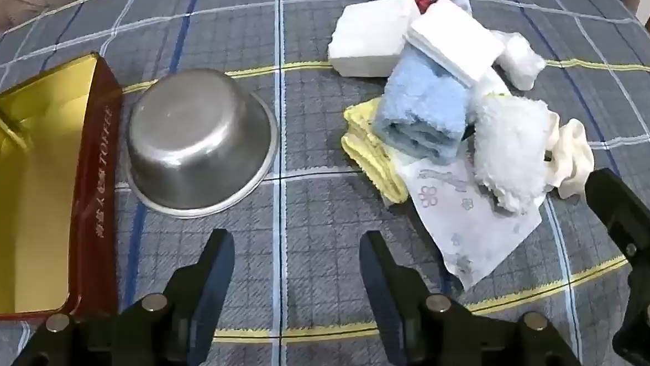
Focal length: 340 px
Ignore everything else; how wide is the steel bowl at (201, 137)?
109mm
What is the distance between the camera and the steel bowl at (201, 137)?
212mm
